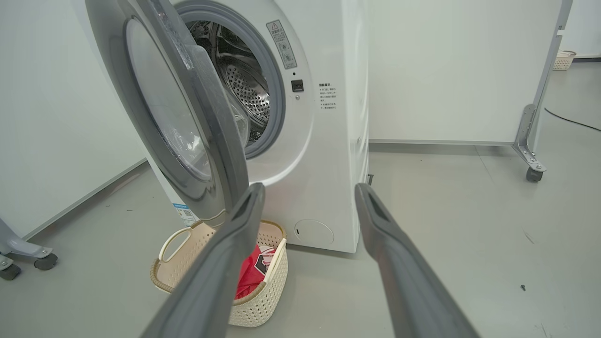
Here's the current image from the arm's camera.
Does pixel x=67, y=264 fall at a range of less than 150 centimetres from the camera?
yes
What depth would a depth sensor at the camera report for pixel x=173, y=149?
In this image, the depth of pixel x=173, y=149 is roughly 55.1 centimetres.
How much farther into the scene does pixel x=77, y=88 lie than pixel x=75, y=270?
The range offset of pixel x=77, y=88 beyond pixel x=75, y=270 is 20.0 centimetres.
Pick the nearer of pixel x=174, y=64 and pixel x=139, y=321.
Checking pixel x=174, y=64 against pixel x=139, y=321, the one with less depth is pixel x=174, y=64.
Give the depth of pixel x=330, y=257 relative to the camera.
From the lens, pixel x=330, y=257 is about 64.1 centimetres away.
